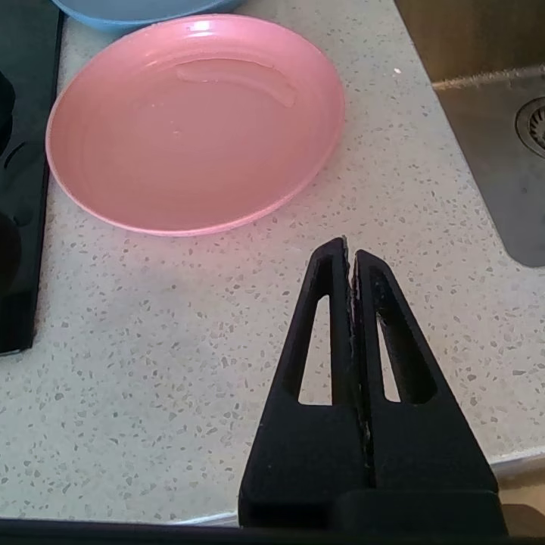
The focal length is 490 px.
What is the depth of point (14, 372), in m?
0.27
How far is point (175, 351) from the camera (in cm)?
27.1
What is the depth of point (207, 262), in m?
0.29
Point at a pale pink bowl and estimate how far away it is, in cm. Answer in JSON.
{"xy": [197, 119], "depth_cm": 36.0}
